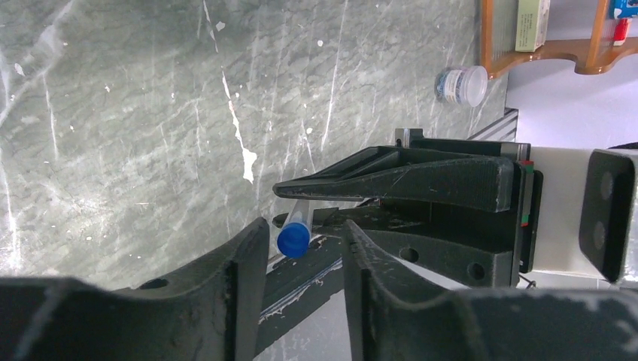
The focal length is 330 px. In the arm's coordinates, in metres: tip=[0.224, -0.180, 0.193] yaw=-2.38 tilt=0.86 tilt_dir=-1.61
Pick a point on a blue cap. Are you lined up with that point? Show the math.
Blue cap: pixel (293, 239)
Going straight down, the gripper lands at: (303, 219)
Gap right in the picture ≈ -0.016 m
Gap up in the picture ≈ 0.002 m
Picture right, in the arm's axes = (cos(yaw), sin(yaw)) = (cos(-2.38), sin(-2.38)) = (-0.724, -0.690)
Picture up, in the arm's axes = (-sin(yaw), cos(yaw)) = (0.690, -0.724)
Move = gap right · picture right + gap up · picture up = -0.016 · (-0.724, -0.690) + 0.002 · (0.690, -0.724) = (0.013, 0.010) m
Goal = tip + move = (0.224, -0.180) + (0.013, 0.010) = (0.237, -0.170) m
Distance to move = √(0.013² + 0.010²) = 0.016 m
Lined up (within 0.02 m)? 0.016 < 0.02, so yes
